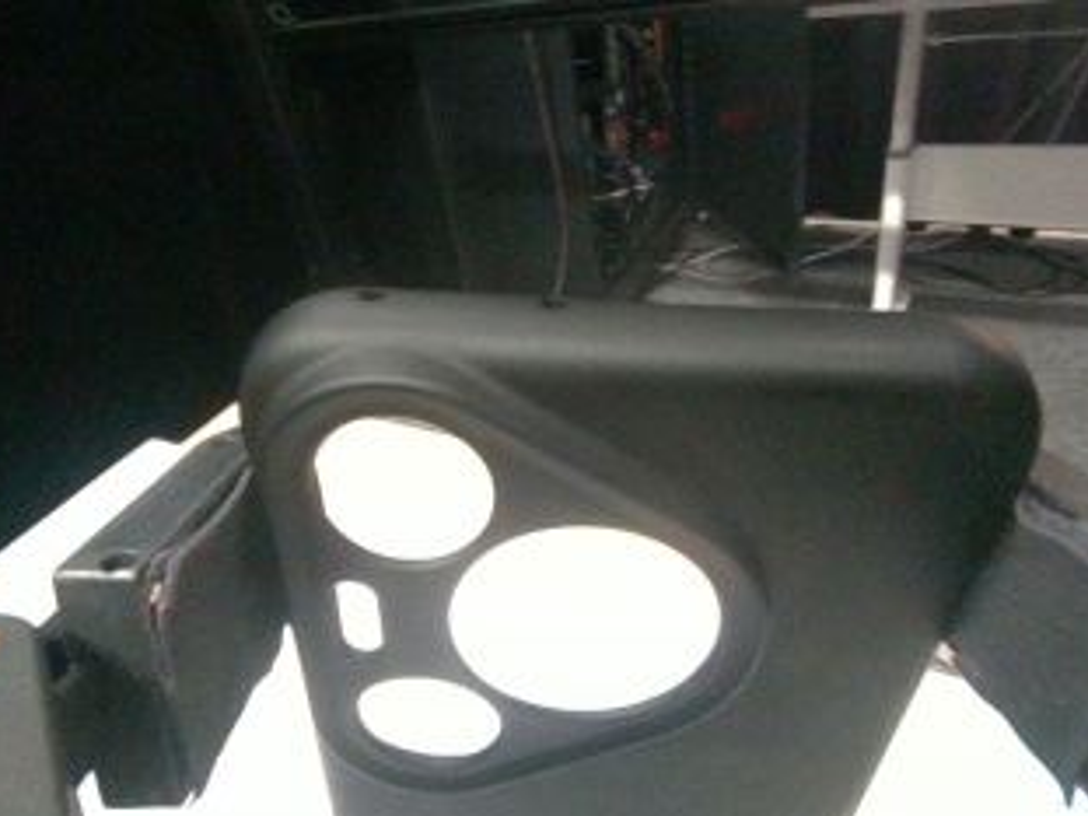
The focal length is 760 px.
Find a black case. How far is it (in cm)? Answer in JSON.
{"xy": [802, 443], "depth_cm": 7.3}
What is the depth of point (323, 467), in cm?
7.6
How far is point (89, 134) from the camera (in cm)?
111.2
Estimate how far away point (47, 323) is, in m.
1.09
